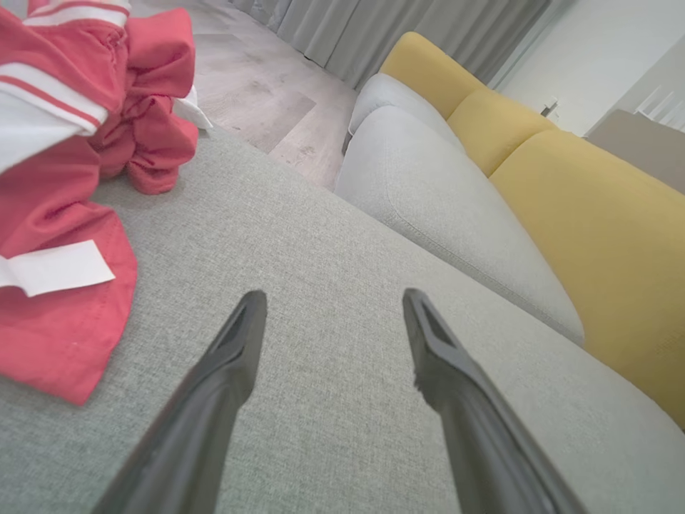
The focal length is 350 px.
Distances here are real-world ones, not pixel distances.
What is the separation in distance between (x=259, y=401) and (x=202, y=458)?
11.2cm

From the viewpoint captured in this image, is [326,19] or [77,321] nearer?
[77,321]

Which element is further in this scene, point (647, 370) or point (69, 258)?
point (647, 370)

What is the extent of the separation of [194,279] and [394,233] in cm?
27.9

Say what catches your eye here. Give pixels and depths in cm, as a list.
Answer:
- garment (11, 178): 14.8 cm

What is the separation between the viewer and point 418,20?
3149 millimetres

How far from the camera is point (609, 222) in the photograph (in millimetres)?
918

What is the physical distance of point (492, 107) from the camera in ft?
6.686

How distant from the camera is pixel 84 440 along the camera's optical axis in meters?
0.120

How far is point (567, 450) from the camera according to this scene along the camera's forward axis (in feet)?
0.895

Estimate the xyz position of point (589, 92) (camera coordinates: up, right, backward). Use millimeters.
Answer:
(863, 1292, -1848)

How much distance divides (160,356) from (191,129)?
16.5cm

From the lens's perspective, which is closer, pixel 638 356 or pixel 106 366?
pixel 106 366

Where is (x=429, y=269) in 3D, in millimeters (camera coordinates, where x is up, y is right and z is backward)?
(-14, 98, -392)

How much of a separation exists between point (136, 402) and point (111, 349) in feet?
0.080

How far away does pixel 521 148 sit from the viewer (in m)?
1.526

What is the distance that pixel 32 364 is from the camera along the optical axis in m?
0.120

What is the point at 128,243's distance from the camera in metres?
0.182
